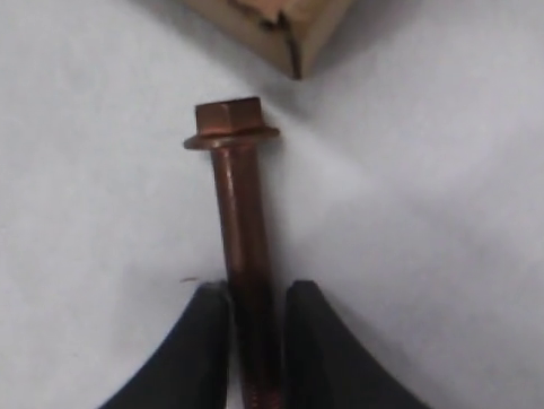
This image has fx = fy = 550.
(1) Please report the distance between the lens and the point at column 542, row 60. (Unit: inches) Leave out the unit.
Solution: 4.6
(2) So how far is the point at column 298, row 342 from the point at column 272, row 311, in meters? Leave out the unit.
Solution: 0.015
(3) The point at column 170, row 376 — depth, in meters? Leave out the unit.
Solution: 0.080
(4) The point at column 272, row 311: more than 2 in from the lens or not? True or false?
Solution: true
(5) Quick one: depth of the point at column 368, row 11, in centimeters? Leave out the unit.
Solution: 11.8
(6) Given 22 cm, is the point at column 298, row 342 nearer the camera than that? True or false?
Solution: true
